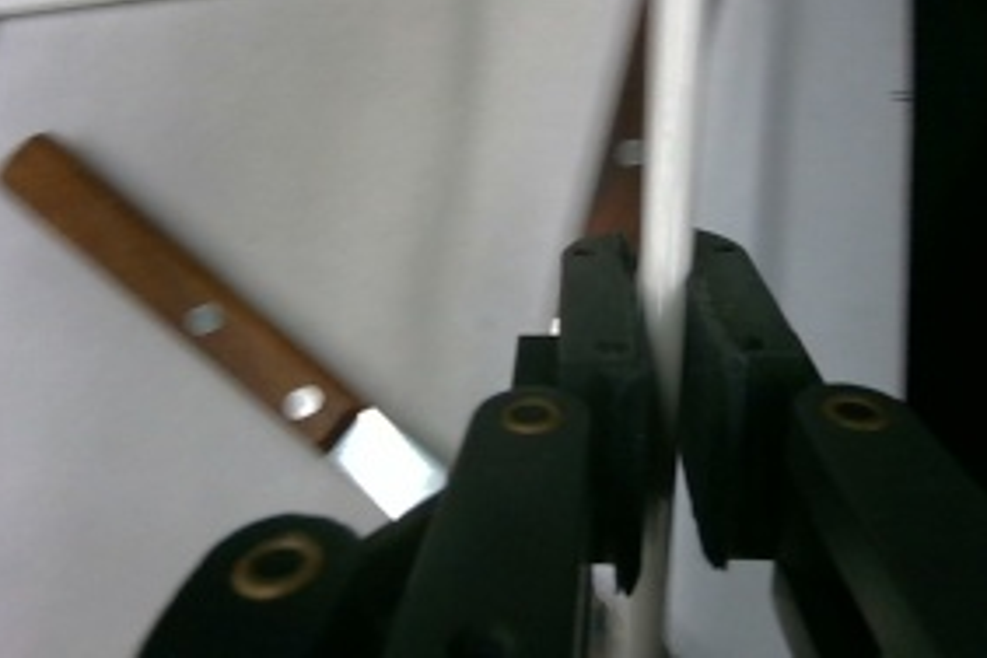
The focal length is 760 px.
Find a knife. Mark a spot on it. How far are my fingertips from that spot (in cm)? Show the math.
Where the fingertips would meet: at (648, 289), depth ≈ 11.4 cm
Knife: at (50, 180), depth ≈ 16.3 cm
Forward = object depth - fingertip depth = 16.3 - 11.4 = 4.9 cm
Right of the fingertips ≈ -12.5 cm
Down from the fingertips ≈ -2.0 cm
Total distance = √(forward² + right² + down²) = √(4.9² + (-12.5)² + (-2.0)²) = 13.6 cm
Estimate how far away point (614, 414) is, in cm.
7.7
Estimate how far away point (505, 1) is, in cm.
18.3
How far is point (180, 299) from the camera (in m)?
0.16
